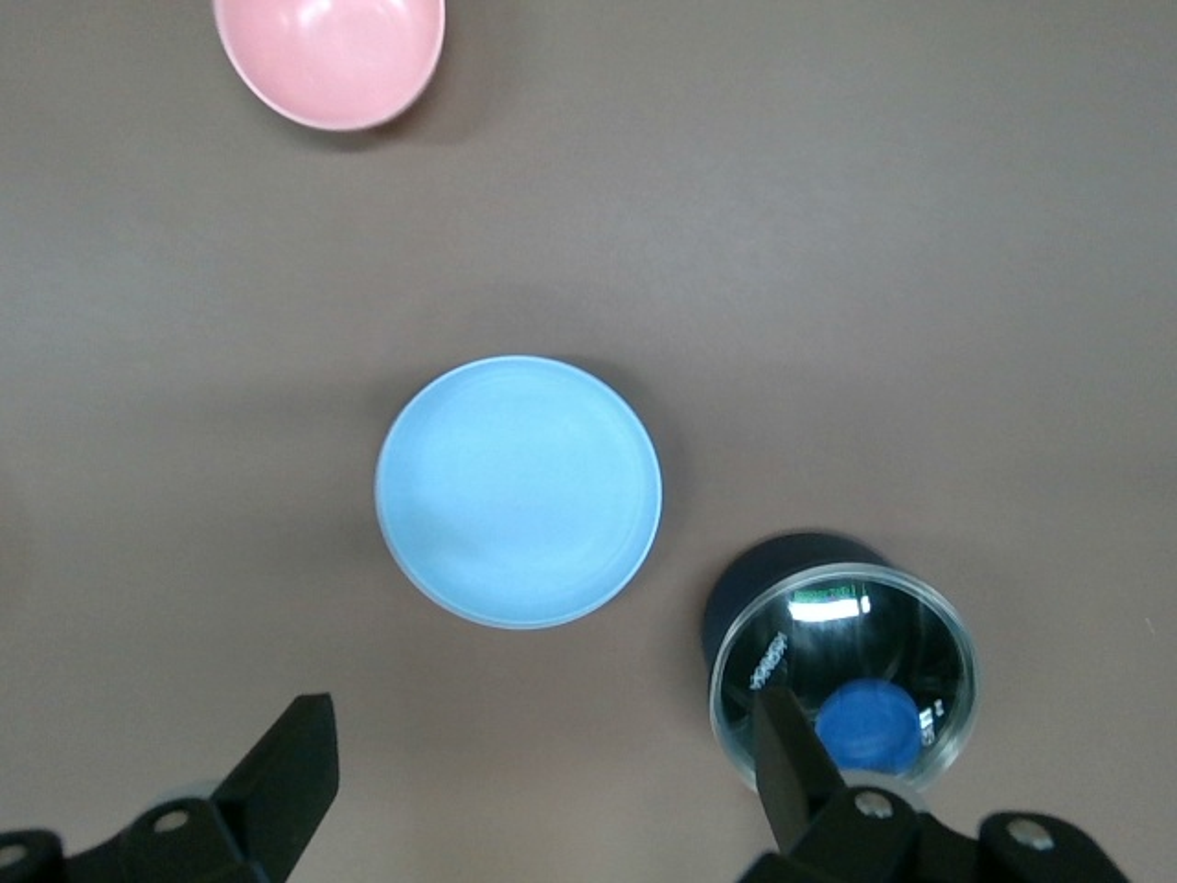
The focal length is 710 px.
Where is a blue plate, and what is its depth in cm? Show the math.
Pixel: (521, 482)
Endpoints: (376, 493), (661, 493)
Span in the image = 661 - 376 = 285 px
Physical span ~ 19.9 cm
Distance from the camera = focal length * physical span / span in the image = 710 * 19.9 / 285 = 49.6 cm
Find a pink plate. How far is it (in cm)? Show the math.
Pixel: (337, 65)
Endpoints: (234, 65), (434, 65)
Span in the image = 434 - 234 = 200 px
Physical span ~ 12.2 cm
Distance from the camera = focal length * physical span / span in the image = 710 * 12.2 / 200 = 43.3 cm
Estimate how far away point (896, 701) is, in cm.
41.1
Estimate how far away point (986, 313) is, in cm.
48.6
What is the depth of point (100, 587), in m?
0.54
